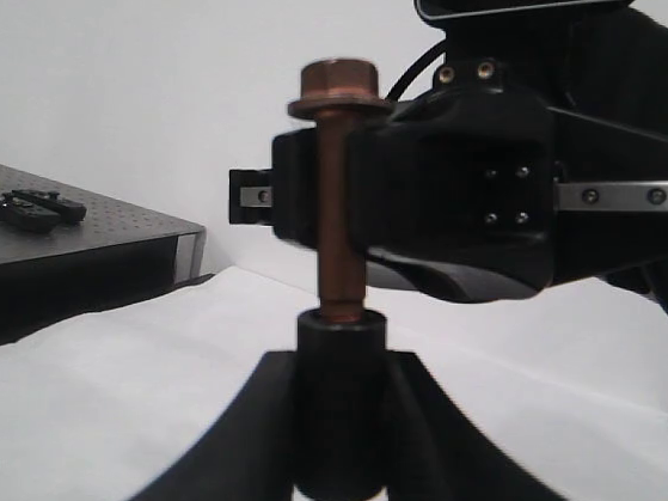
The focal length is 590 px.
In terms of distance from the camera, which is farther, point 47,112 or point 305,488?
point 47,112

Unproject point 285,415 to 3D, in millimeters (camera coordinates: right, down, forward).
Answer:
(-8, 26, 95)

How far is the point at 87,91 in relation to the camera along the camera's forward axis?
2.970 ft

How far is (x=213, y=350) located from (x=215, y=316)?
94 millimetres

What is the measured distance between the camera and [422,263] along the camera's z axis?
12.5cm

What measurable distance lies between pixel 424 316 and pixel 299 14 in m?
0.426

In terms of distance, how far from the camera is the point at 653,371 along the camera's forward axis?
0.677m

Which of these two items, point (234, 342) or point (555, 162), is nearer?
point (555, 162)

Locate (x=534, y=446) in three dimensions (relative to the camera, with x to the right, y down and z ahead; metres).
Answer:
(0.182, 0.178, 0.546)

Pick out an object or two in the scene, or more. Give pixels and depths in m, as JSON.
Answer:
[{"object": "copper-coloured bolt", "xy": [337, 211], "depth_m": 0.108}, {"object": "black sleeve", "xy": [339, 378], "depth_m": 0.107}]

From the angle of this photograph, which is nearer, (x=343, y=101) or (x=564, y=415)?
(x=343, y=101)

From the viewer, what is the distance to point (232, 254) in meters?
0.860

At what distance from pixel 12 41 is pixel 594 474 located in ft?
3.264

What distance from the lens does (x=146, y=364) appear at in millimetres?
537

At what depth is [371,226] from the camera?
107 mm

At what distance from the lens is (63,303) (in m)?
0.642

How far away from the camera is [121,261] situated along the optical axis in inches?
28.15

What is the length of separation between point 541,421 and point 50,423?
445 millimetres
